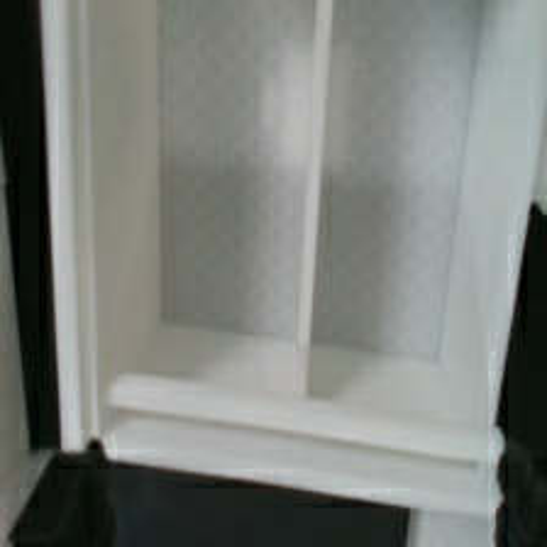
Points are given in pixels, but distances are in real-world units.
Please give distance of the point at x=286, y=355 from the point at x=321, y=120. Just about 6.0 centimeters.
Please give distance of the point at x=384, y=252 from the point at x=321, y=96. Just about 4.7 centimeters.
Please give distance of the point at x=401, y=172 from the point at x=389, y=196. Just about 0.7 centimeters.
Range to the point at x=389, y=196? Its depth is about 16.2 centimeters.
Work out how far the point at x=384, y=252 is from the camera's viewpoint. Close to 16.7 centimeters.
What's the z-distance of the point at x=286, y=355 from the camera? 17.4 centimeters, roughly.
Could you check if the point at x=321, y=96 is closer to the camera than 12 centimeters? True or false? false
